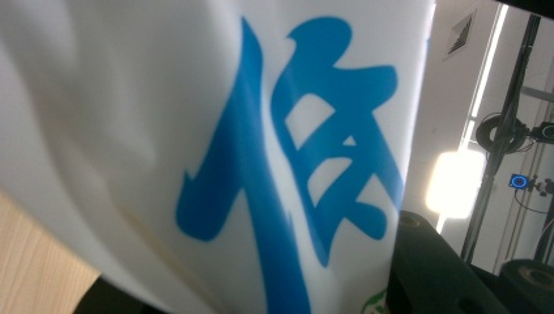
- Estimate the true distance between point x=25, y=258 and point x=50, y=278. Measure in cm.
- 4.1 centimeters
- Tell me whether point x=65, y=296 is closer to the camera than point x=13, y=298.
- nope
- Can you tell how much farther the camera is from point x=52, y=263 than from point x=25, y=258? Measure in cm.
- 2.9 centimeters
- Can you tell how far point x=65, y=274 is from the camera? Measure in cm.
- 23.6 centimeters
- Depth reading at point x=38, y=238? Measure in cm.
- 19.4 centimeters
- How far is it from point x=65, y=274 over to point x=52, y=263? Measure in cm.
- 2.6 centimeters
